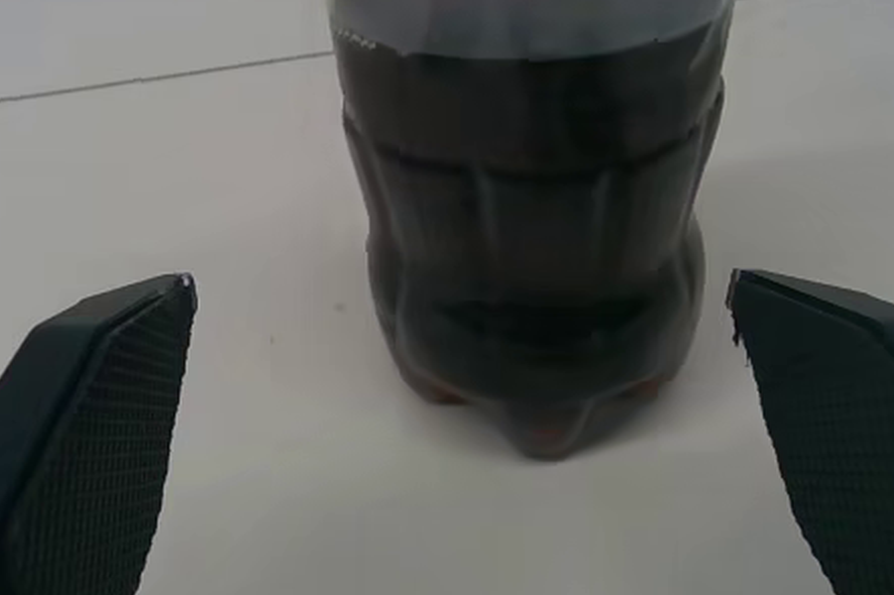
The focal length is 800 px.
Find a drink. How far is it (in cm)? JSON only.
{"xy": [487, 154], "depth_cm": 11.8}
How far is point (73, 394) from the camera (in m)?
0.068
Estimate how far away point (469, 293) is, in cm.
13.8
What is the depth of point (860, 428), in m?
0.075
